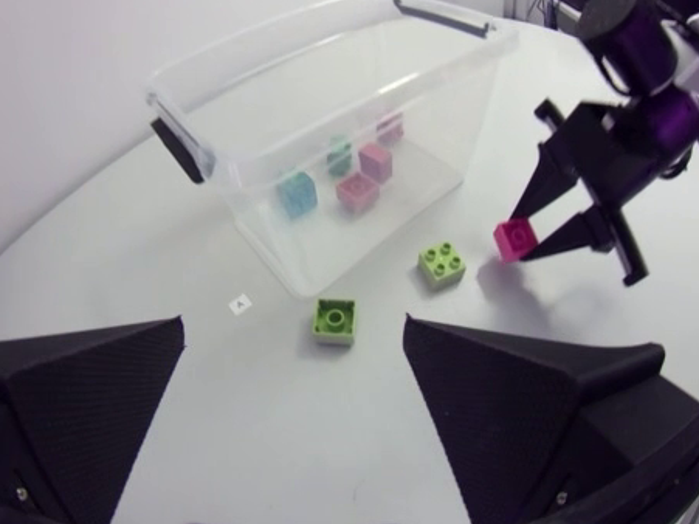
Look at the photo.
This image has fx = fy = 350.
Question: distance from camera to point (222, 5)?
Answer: ~440 millimetres

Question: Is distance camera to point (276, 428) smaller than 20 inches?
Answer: yes

